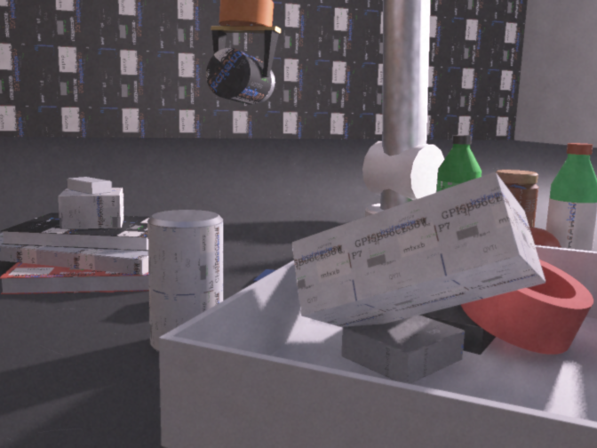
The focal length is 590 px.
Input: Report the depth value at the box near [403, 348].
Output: roughly 47.3 centimeters
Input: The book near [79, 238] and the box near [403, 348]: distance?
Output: roughly 45.1 centimeters
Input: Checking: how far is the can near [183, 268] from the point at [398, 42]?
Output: roughly 66.8 centimeters
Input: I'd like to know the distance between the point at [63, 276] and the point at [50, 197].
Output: roughly 73.6 centimeters
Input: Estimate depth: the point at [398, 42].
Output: roughly 100.3 centimeters
